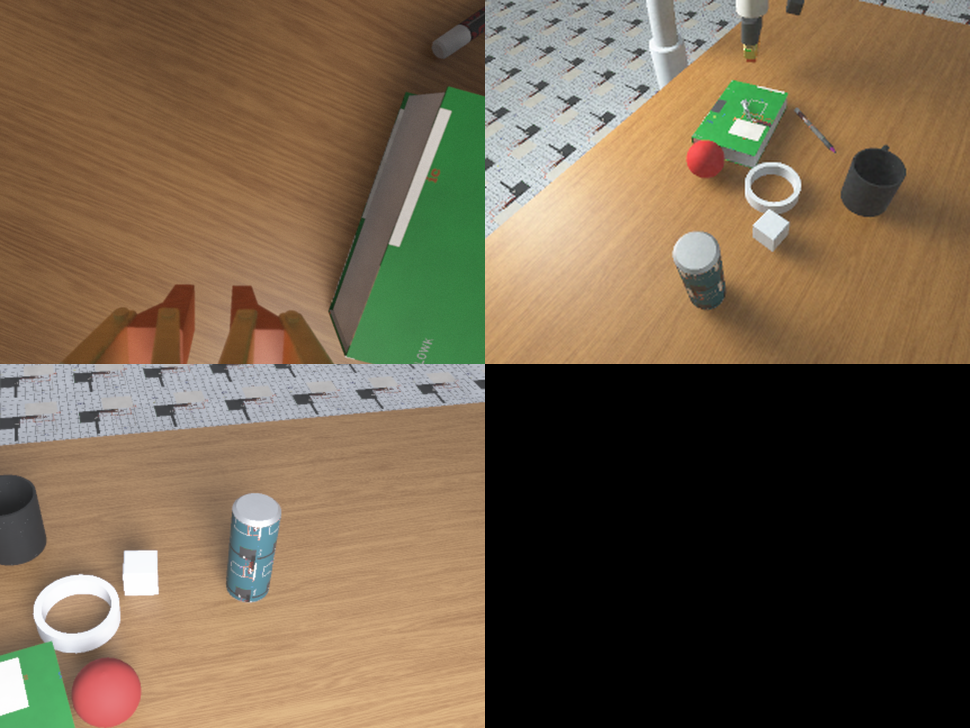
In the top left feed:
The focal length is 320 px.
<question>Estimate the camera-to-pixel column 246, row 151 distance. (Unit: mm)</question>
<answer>~166 mm.</answer>
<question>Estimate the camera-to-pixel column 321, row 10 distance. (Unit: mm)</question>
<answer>~151 mm.</answer>
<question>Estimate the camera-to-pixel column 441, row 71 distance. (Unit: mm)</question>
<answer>~155 mm.</answer>
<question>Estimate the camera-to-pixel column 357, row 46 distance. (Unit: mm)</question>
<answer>~154 mm.</answer>
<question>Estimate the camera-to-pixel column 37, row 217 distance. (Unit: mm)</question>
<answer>~178 mm.</answer>
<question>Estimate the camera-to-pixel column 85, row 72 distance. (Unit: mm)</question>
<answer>~161 mm.</answer>
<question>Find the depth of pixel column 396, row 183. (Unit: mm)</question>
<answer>~147 mm.</answer>
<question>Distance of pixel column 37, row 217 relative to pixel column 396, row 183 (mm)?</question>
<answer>~187 mm.</answer>
